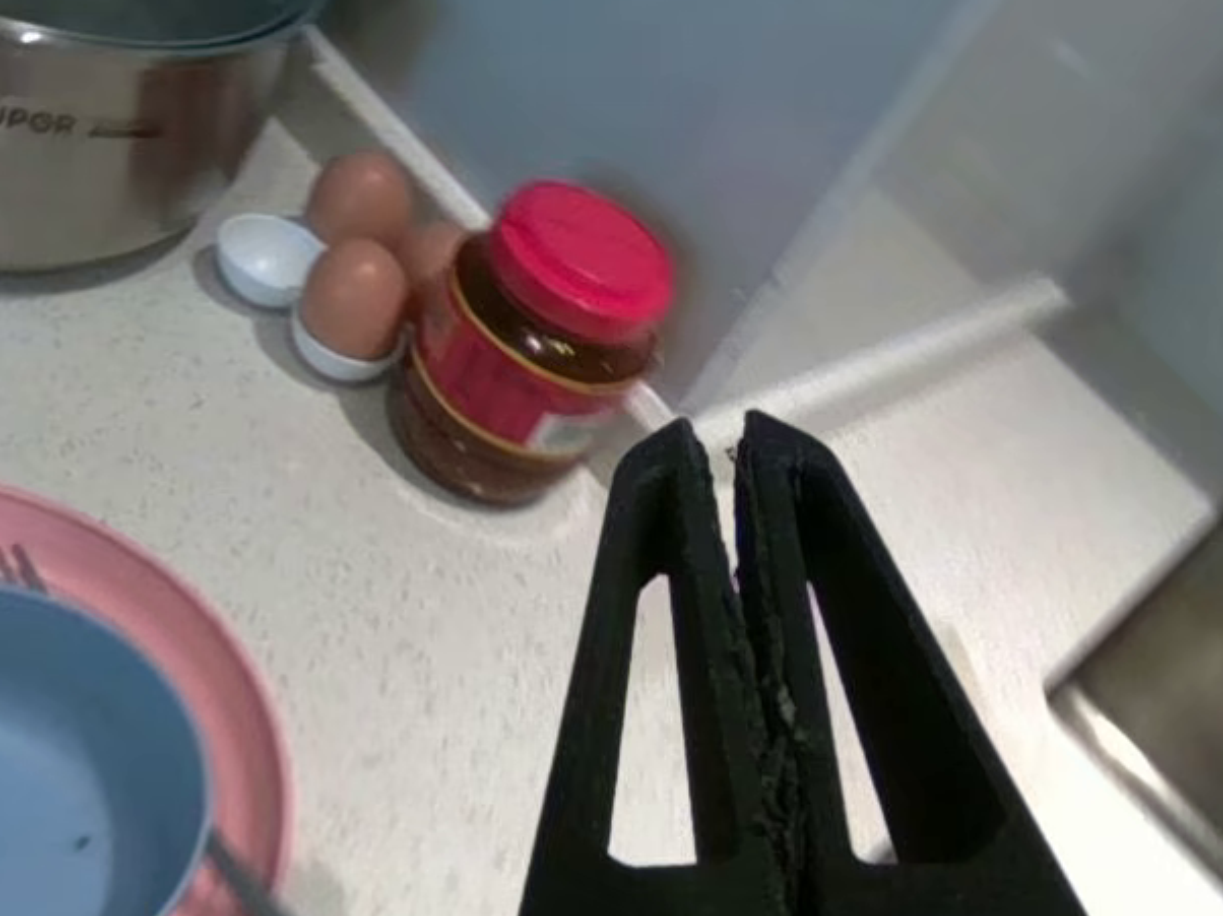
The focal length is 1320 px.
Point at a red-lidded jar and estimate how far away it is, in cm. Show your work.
Location: (537, 325)
Edge pixels: (440, 285), (619, 405)
Size in pixels = sqrt((619 - 440)^2 + (405 - 285)^2) = 216 px
Actual size: about 8.0 cm
Depth = focal length * actual size / size in pixels = 1320 * 8.0 / 216 = 48.9 cm
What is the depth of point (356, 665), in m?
0.461
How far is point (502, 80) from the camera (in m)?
0.590
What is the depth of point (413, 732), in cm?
45.2
